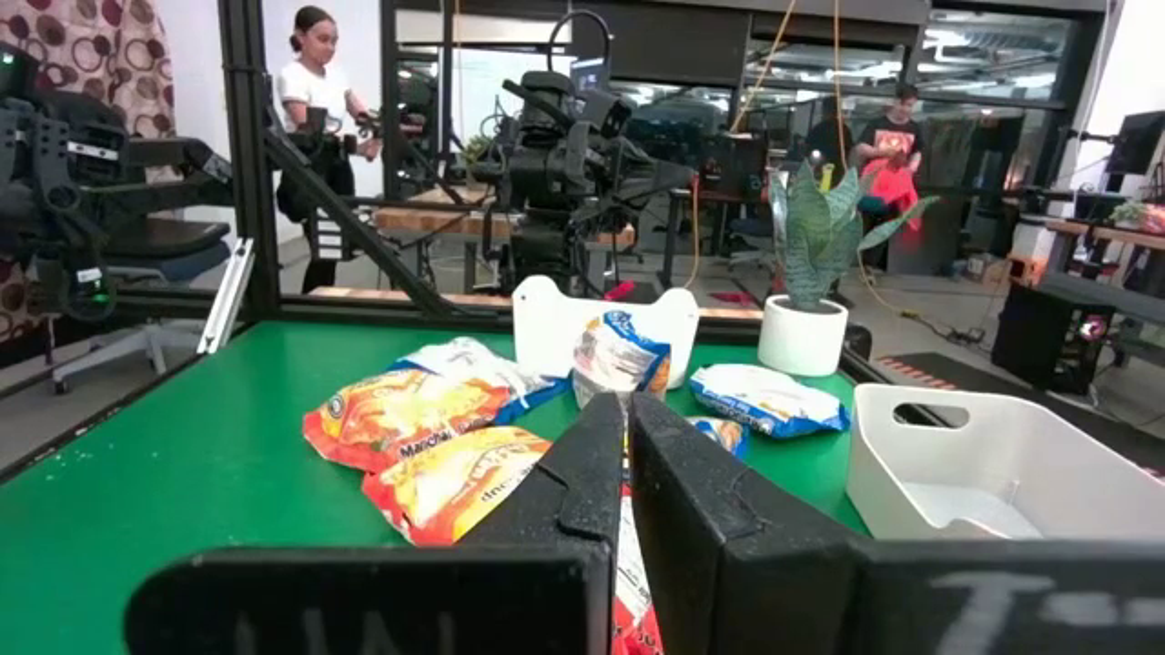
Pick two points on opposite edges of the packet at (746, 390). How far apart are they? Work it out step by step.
Physical size ≈ 13.5 cm
Endpoints: (699, 369), (830, 429)
Size in the image = √((830 − 699)² + (429 − 369)²) = 144 px
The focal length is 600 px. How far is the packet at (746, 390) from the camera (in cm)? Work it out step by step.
Depth = focal length × physical size / size in the image = 600 × 13.5 / 144 = 56.2 cm
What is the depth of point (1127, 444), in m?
2.553
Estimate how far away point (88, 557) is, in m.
0.325
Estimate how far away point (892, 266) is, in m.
5.446
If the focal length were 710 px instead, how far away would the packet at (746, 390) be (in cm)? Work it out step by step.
Depth = focal length × physical size / size in the image = 710 × 13.5 / 144 = 66.6 cm
